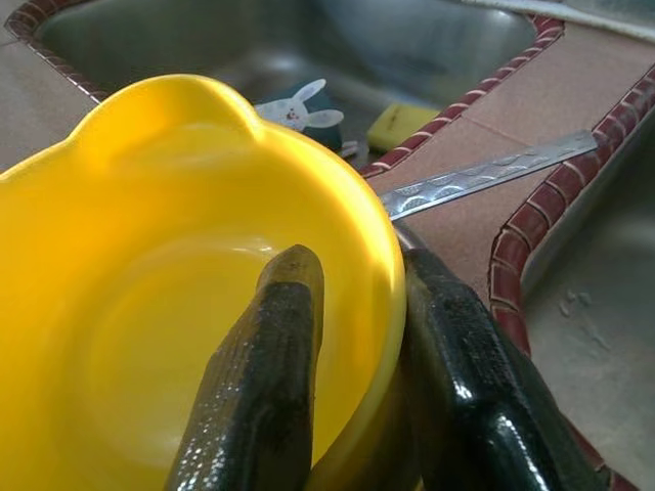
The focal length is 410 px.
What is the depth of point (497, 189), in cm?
20.0
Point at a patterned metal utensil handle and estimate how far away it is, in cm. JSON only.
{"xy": [437, 189], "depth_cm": 20.1}
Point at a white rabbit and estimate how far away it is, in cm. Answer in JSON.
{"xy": [290, 113], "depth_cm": 39.9}
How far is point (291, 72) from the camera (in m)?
0.567
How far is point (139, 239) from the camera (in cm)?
15.6
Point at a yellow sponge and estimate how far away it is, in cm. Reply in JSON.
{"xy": [401, 120], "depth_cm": 45.8}
